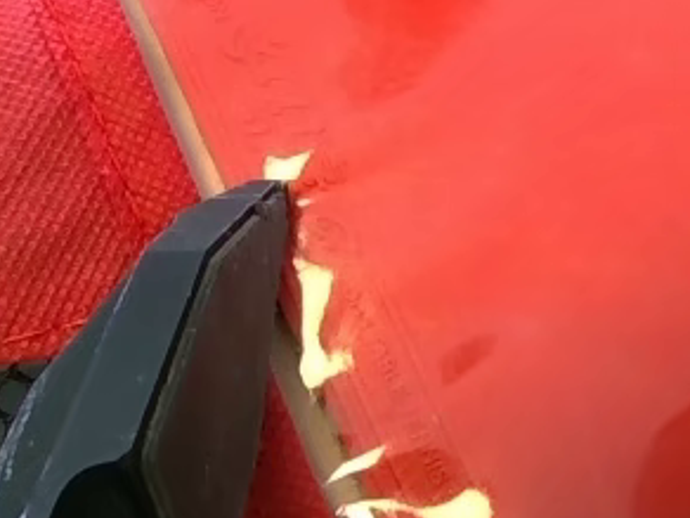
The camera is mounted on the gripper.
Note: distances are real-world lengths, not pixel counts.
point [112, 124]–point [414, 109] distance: 42 mm.
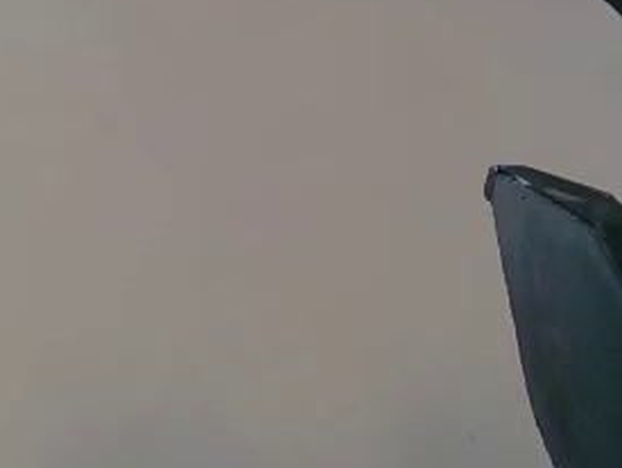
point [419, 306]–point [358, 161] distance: 58 mm.
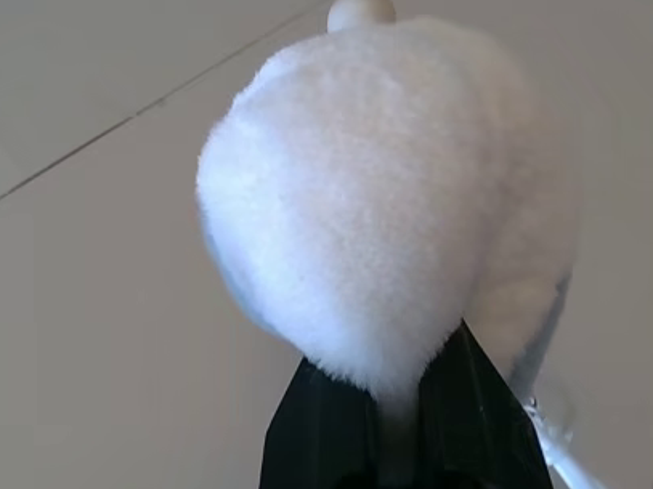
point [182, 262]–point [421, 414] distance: 183 mm.
